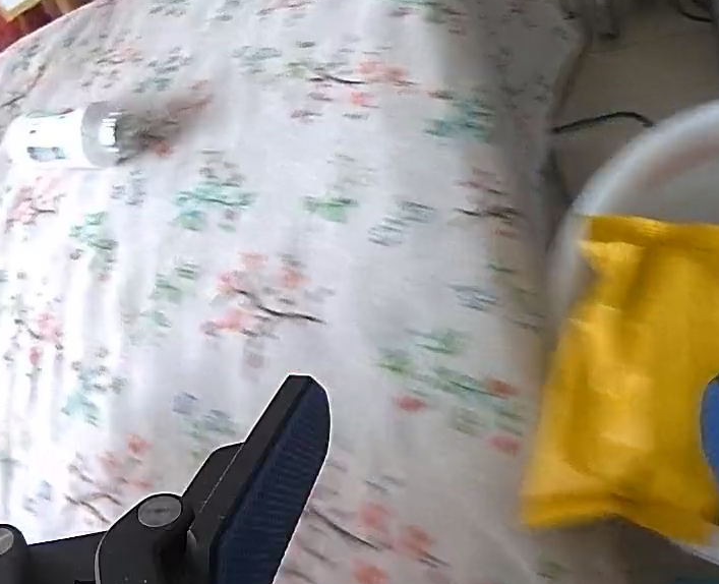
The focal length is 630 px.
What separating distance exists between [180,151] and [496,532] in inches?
9.63

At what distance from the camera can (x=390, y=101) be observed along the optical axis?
0.272 meters

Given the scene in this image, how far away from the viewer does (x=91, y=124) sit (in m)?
0.316

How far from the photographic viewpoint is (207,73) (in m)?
0.343

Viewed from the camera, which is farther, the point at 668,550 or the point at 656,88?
the point at 656,88

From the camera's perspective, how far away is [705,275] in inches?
7.36

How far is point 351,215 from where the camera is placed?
253 mm

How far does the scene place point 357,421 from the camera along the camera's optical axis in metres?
0.213

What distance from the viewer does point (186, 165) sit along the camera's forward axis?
0.313m

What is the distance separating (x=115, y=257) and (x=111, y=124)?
7.1cm

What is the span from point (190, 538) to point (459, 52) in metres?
0.257

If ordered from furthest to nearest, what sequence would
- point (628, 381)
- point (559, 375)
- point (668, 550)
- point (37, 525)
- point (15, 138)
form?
1. point (15, 138)
2. point (668, 550)
3. point (37, 525)
4. point (559, 375)
5. point (628, 381)

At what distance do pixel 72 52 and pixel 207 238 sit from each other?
0.904 feet

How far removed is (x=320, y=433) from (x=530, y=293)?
124mm

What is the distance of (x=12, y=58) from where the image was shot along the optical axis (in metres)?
0.484

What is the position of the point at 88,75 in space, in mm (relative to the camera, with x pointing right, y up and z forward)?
(-205, 146, 410)

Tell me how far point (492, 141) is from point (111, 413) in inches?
8.10

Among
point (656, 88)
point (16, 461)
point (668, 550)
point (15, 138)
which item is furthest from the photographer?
point (656, 88)

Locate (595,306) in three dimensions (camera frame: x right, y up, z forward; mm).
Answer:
(78, -6, 198)

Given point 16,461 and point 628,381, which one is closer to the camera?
point 628,381

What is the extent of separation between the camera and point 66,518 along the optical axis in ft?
0.827

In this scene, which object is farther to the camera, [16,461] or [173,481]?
[16,461]

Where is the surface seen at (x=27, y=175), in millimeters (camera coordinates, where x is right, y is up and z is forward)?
(-235, 71, 387)
